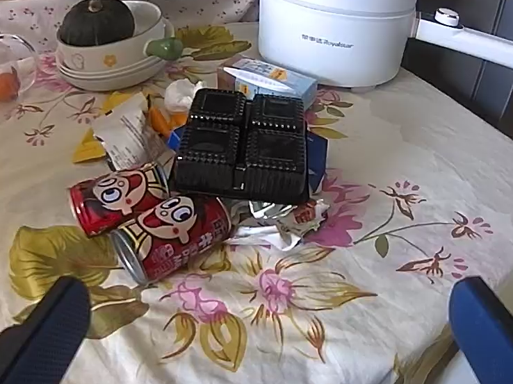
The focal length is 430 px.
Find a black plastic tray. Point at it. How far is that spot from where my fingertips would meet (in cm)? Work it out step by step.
Where the fingertips would meet: pixel (267, 272), depth ≈ 13.1 cm
Black plastic tray: pixel (246, 148), depth ≈ 34.1 cm
Forward = object depth − fingertip depth = 34.1 − 13.1 = 21.0 cm
Right of the fingertips ≈ -1.7 cm
Down from the fingertips ≈ -4.5 cm
Total distance = √(forward² + right² + down²) = √(21.0² + (-1.7)² + (-4.5)²) = 21.5 cm
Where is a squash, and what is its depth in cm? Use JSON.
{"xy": [107, 37], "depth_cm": 49.4}
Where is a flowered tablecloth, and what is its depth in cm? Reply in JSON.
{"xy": [218, 314], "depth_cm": 30.5}
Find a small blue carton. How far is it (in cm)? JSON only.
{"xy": [270, 82], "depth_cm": 49.9}
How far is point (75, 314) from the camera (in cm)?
9.8
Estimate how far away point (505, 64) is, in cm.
53.0
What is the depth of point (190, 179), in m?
0.327
